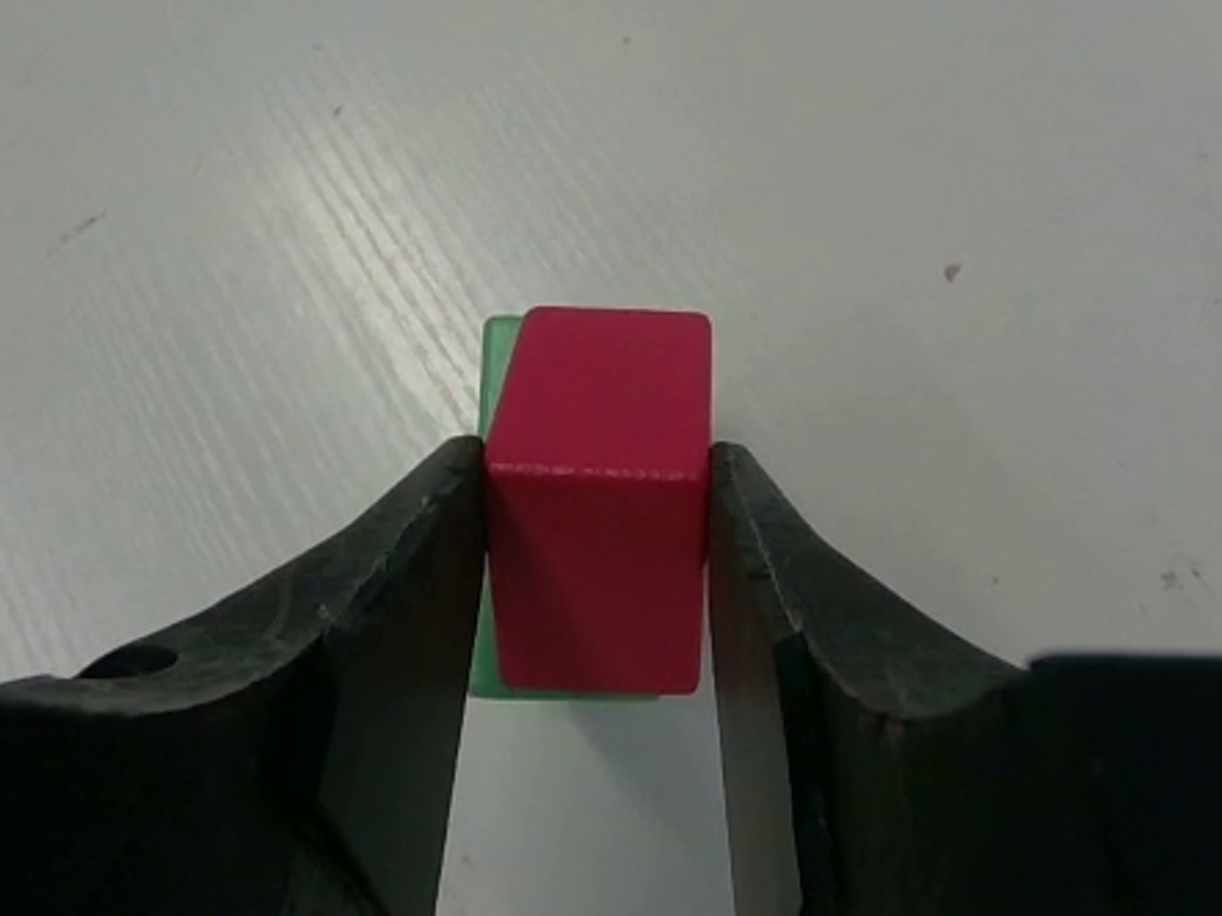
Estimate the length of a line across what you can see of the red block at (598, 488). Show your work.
Real size: about 5.8 cm
Opposite edges: (598, 310), (598, 691)
Size in pixels = 691 - 310 = 381 px
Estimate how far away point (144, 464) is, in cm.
24.6
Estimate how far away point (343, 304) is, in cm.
25.4
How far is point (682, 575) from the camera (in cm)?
15.0
